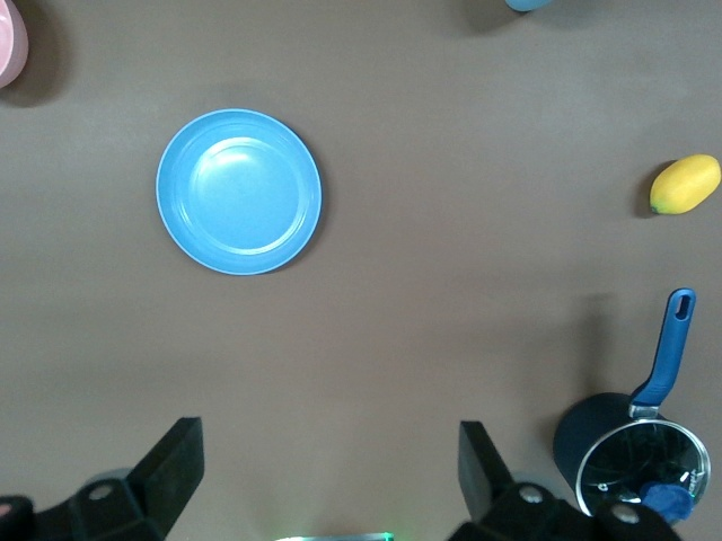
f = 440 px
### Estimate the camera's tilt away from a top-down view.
12°

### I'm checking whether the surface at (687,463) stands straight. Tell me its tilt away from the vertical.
63°

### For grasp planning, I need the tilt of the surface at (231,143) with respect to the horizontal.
7°

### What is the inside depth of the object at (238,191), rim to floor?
15 millimetres

